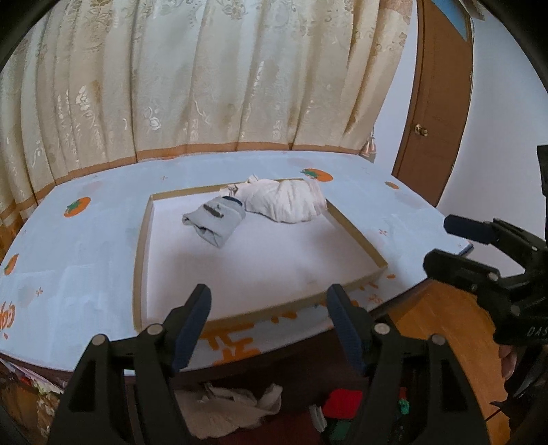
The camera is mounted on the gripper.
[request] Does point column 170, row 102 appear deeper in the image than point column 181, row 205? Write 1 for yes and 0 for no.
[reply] 1
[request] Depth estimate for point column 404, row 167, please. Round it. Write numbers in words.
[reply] ninety-five centimetres
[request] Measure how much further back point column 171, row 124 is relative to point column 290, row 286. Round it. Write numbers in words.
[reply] twenty-five centimetres
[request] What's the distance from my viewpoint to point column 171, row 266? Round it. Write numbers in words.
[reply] twenty-five centimetres
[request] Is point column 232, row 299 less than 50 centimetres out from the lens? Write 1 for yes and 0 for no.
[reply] 1
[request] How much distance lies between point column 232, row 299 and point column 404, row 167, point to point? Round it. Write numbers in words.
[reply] one hundred eighteen centimetres
